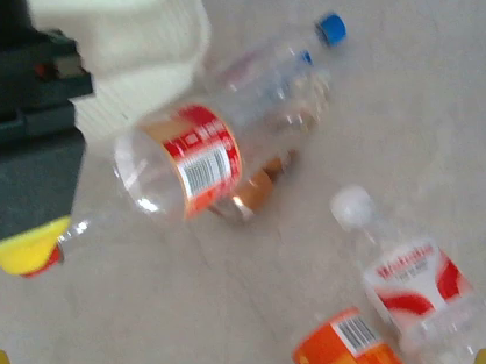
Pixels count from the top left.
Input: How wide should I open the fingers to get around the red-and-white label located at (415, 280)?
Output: 5.5 cm.
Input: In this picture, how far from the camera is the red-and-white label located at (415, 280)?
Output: 29.0 cm.
